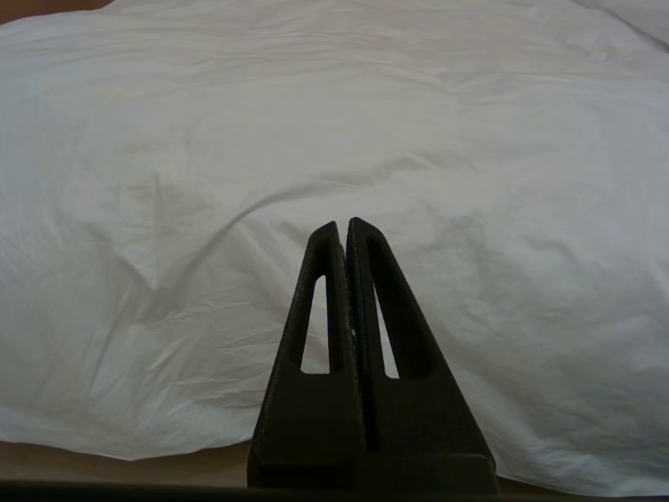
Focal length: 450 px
Is the spot at pixel (x=317, y=65) located more distant from the camera compared to the spot at pixel (x=300, y=147)? Reply YES or NO.
=> YES
How far away from the viewer does the spot at pixel (x=238, y=259) sit? Roughly is fine.
=> 0.42 meters
Please tell me the depth of the spot at pixel (x=67, y=226) as seen from the camera. Roughly is fine.
=> 0.42 meters
In this picture, how far from the camera is the spot at pixel (x=518, y=387)? Roughly is fine.
=> 0.48 meters
